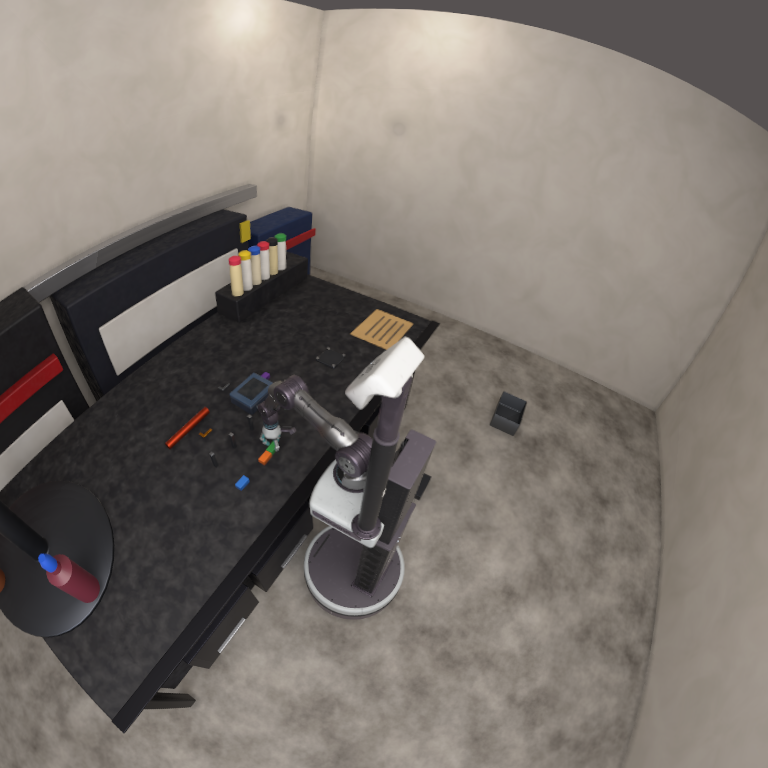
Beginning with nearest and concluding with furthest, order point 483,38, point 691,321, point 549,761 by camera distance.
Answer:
point 549,761 → point 483,38 → point 691,321

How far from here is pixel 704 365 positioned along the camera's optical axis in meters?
2.55

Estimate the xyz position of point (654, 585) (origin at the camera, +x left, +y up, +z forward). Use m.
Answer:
(-1.941, -1.446, 1.946)

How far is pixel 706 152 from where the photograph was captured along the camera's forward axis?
1.78 m

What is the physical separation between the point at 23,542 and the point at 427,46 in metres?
4.11

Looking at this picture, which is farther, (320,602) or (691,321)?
(691,321)

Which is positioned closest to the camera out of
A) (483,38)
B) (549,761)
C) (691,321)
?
(549,761)

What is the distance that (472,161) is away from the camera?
2.84 meters

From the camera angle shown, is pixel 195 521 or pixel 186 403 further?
pixel 186 403

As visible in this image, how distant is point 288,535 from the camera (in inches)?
61.25

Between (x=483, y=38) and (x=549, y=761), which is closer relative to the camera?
(x=549, y=761)

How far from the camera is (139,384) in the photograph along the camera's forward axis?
1.67m

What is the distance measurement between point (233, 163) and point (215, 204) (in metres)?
0.43

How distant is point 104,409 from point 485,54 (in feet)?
11.96

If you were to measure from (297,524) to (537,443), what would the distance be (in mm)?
2022

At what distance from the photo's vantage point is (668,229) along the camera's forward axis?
7.648 ft

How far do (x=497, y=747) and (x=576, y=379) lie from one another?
3.26 metres

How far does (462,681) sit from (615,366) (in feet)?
10.29

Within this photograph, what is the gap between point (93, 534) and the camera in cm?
105.9

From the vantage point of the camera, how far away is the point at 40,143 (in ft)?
3.85

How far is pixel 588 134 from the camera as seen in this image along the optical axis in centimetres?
223.5

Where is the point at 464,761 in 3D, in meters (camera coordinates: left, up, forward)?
(-0.405, -1.900, 1.187)

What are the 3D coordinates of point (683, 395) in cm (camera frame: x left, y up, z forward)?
(-284.2, -10.9, 279.5)
